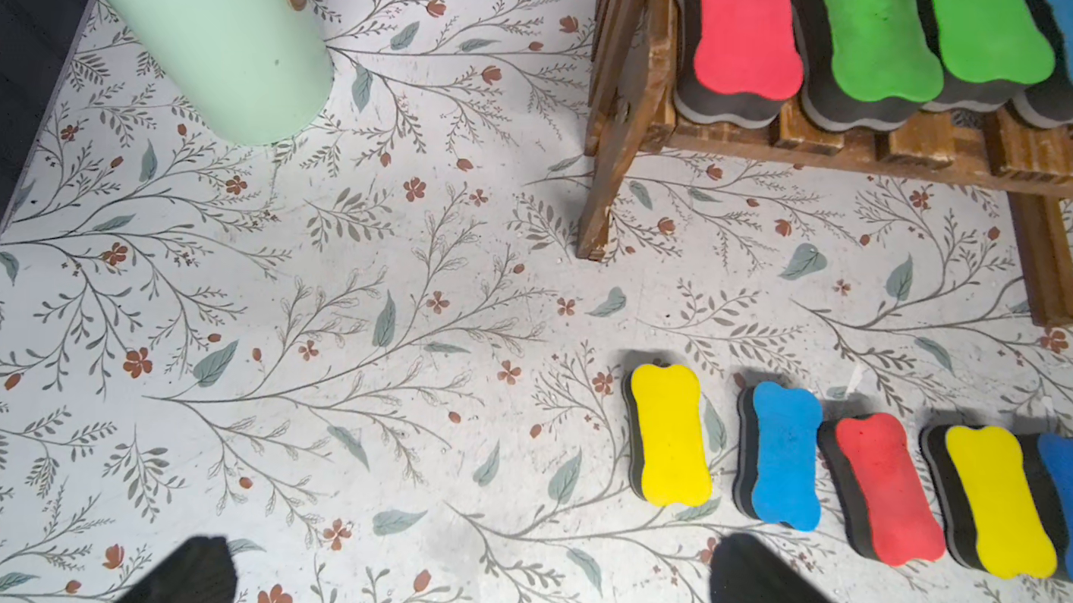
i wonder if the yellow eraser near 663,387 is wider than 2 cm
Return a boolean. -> True
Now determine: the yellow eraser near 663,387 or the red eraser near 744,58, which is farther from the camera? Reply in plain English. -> Given the yellow eraser near 663,387 and the red eraser near 744,58, the farther one from the lens is the yellow eraser.
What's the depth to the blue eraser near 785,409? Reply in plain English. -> By my estimate, the blue eraser near 785,409 is 28.7 cm from the camera.
